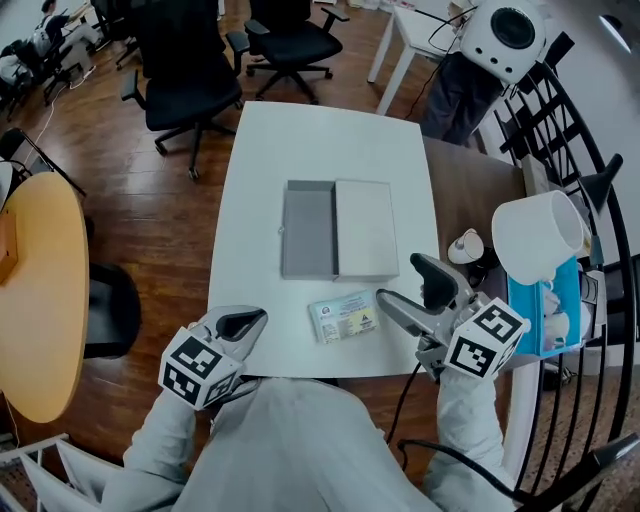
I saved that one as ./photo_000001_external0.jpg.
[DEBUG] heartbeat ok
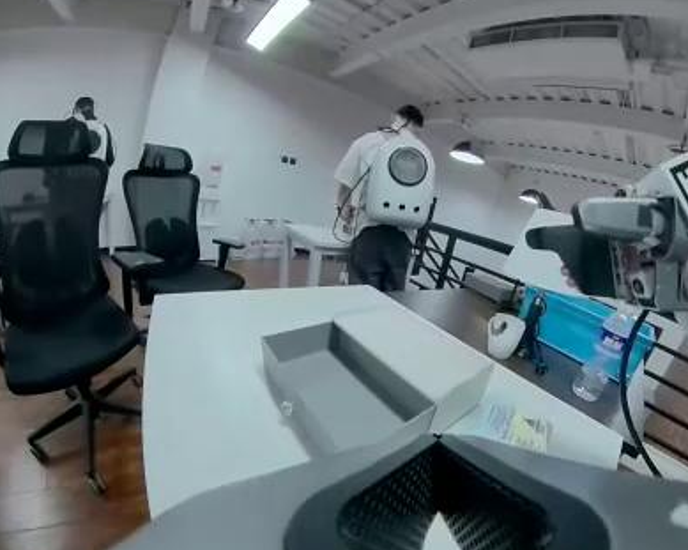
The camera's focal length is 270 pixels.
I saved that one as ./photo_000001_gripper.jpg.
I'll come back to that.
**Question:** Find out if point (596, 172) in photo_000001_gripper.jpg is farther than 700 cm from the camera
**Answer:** No

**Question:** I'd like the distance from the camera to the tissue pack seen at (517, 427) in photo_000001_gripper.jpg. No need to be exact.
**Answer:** 31 cm.

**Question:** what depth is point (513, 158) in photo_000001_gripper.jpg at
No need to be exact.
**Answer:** Depth: 411 cm.

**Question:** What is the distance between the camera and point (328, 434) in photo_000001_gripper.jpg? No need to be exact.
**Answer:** Roughly 24 cm from the viewpoint.

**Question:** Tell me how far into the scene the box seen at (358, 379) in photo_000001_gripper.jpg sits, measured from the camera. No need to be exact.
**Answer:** Somewhere near 40 cm.

